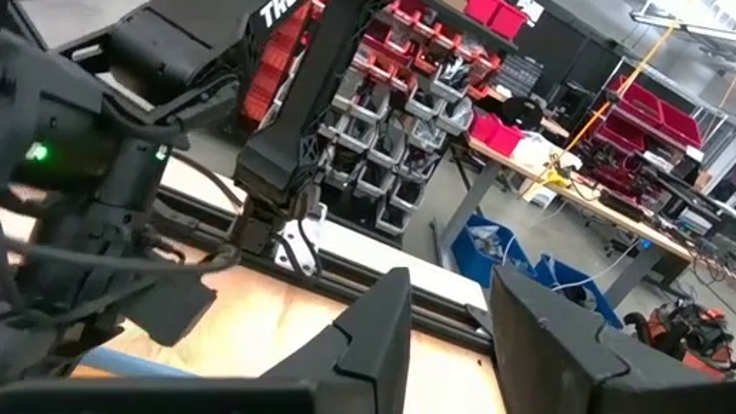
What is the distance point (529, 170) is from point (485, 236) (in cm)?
68.4

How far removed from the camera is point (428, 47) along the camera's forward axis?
2.01m

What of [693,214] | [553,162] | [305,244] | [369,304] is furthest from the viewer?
[693,214]

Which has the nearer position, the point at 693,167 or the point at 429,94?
the point at 429,94

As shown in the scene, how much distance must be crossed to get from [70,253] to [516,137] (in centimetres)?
214.1

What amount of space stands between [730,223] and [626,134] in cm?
122.1

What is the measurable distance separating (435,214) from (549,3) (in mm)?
2764

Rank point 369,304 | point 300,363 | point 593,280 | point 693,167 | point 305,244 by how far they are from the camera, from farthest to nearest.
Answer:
1. point 693,167
2. point 593,280
3. point 305,244
4. point 369,304
5. point 300,363

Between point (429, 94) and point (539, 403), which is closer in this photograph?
point (539, 403)

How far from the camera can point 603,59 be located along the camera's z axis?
14.437 ft

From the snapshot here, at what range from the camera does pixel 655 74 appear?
4.60 metres

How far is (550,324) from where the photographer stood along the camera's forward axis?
72 mm

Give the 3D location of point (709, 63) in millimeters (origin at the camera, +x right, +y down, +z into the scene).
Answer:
(3564, -1500, 4479)

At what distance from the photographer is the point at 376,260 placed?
70.7cm

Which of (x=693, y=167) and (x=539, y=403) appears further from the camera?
(x=693, y=167)

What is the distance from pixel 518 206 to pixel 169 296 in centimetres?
398.3

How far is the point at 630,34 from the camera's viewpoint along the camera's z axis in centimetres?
452.6

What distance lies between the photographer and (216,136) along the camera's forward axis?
259.8 centimetres

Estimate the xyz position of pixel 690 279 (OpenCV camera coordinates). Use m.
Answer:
(3.257, 0.729, 4.360)

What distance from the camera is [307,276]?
57.4cm

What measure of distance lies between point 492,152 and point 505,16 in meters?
0.61

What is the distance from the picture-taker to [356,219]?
2.36 m

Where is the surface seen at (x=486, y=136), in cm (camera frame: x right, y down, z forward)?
(56.9, -33.7, 215.6)
